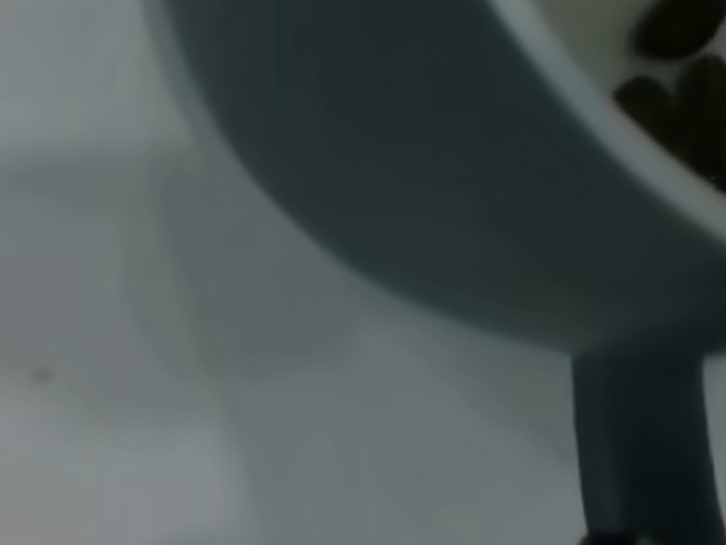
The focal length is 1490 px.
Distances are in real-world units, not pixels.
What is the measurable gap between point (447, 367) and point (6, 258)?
0.177 ft

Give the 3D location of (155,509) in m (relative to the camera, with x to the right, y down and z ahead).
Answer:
(-0.024, 0.028, 0.176)

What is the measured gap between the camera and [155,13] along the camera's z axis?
17.2cm

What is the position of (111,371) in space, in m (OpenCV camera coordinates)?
(-0.029, 0.011, 0.173)

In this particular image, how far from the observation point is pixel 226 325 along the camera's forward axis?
0.578ft

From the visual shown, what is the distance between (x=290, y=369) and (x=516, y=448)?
3.0 cm

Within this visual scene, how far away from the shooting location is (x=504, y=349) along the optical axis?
0.184 m

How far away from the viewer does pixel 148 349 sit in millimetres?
174

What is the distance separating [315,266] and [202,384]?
0.76 inches

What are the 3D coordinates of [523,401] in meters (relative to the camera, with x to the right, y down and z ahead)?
(0.020, 0.016, 0.185)

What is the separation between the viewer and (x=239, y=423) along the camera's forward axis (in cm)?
17.7

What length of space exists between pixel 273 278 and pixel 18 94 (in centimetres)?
3.6

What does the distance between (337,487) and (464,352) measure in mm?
23

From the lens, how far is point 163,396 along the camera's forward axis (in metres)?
0.175

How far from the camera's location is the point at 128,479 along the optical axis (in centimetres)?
17.5

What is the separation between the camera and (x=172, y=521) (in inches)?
6.94

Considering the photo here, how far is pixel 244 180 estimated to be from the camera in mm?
175
